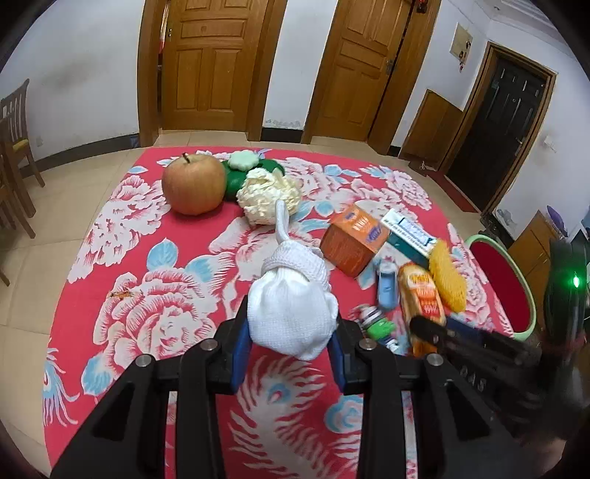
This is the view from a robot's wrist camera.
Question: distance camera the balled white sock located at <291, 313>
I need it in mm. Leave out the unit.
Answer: 85

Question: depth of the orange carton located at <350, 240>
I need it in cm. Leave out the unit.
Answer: 19.5

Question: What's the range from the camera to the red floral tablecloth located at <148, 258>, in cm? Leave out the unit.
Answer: 18.3

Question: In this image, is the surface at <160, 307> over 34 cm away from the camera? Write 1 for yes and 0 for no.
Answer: 0

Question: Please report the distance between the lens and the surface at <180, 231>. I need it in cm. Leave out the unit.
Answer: 21.4

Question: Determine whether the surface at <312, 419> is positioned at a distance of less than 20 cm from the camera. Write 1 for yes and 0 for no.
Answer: 1

